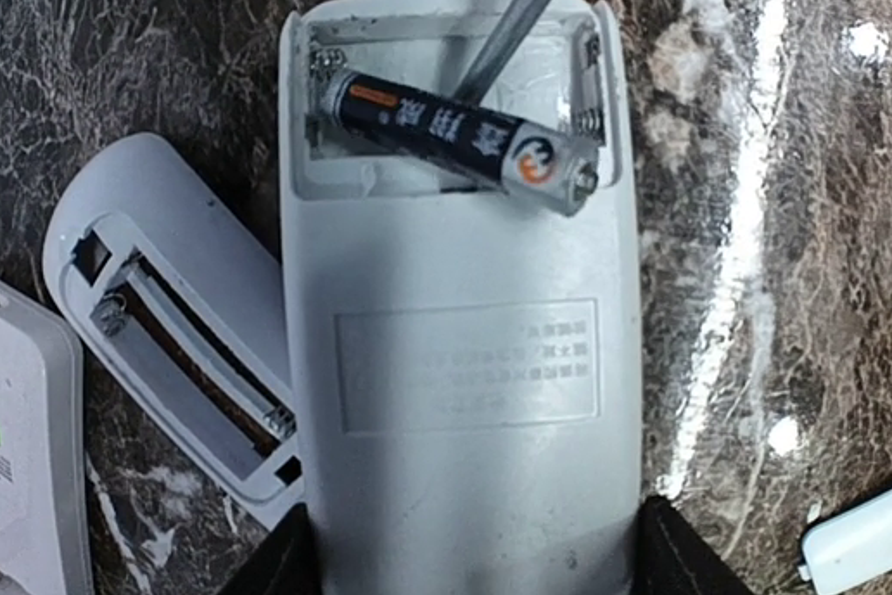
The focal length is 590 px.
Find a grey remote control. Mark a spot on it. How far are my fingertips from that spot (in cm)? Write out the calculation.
Where the fingertips would meet: at (481, 531), depth: about 9.2 cm
Grey remote control: at (465, 371), depth: about 8.3 cm
Ahead = object depth - fingertip depth = 8.3 - 9.2 = -0.9 cm
Right of the fingertips: about -0.3 cm
Down from the fingertips: about -3.2 cm
Straight-line distance = sqrt(ahead^2 + right^2 + down^2) = sqrt((-0.9)^2 + (-0.3)^2 + (-3.2)^2) = 3.3 cm
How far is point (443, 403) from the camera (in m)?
0.082
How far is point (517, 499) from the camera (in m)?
0.082
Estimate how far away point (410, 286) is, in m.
0.083
